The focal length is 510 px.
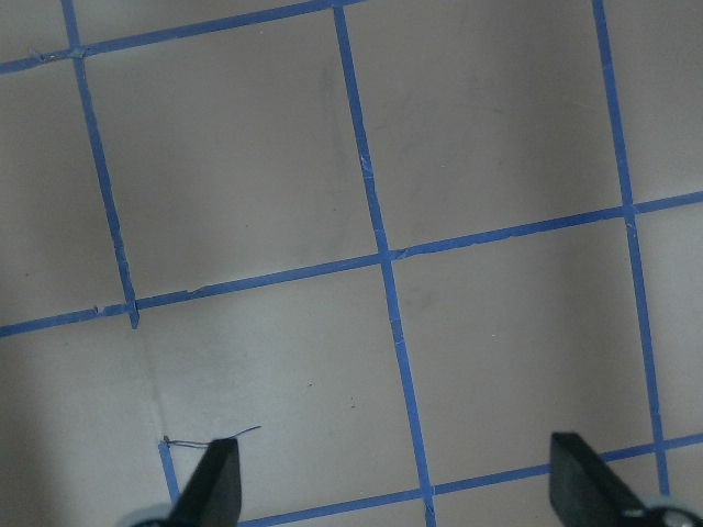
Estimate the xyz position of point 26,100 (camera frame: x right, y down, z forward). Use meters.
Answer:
(-0.303, -0.151, 0.471)

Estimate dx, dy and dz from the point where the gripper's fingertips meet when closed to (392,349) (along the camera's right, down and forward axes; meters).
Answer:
(0.026, 0.026, 0.338)

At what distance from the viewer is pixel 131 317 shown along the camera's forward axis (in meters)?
0.490

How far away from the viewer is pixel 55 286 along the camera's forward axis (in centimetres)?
48.7

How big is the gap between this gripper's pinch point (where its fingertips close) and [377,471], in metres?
0.379

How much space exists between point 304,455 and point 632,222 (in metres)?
0.391

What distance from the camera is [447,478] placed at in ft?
1.674

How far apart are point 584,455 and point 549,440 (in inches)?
16.68

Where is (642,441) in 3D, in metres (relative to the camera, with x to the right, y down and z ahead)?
(0.289, 0.179, 0.510)

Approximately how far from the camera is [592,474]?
0.394 ft

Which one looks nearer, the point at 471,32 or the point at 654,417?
the point at 471,32

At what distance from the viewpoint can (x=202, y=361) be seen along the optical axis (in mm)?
496

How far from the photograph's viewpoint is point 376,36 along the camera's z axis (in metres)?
0.471

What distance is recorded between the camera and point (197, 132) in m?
0.476

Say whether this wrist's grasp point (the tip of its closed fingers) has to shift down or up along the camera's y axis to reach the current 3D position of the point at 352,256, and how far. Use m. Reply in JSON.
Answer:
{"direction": "up", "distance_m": 0.065}

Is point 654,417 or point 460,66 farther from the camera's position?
point 654,417

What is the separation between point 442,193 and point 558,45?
0.174m

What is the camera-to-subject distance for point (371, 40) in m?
0.471

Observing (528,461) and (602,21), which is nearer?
(602,21)

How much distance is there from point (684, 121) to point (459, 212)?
23.0cm

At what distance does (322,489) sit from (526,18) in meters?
0.492

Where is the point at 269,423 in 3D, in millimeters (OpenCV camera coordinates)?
(-83, 157, 503)

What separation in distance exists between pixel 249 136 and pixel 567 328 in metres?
0.356

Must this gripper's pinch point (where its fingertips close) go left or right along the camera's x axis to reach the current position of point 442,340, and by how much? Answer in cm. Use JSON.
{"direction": "right", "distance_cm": 7.4}

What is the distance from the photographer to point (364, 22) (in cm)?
46.9
